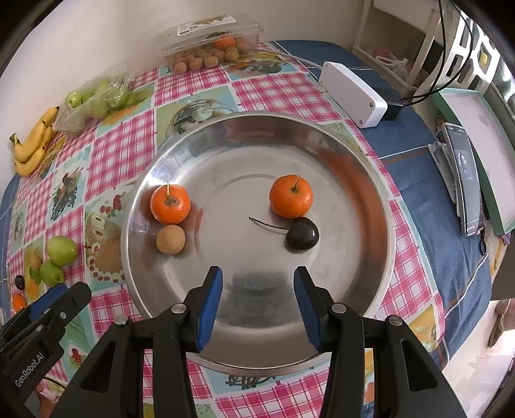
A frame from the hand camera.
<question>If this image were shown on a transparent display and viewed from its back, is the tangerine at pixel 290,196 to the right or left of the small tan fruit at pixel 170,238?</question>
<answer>left</answer>
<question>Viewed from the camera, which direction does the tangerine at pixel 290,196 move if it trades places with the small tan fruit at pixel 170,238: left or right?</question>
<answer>left</answer>
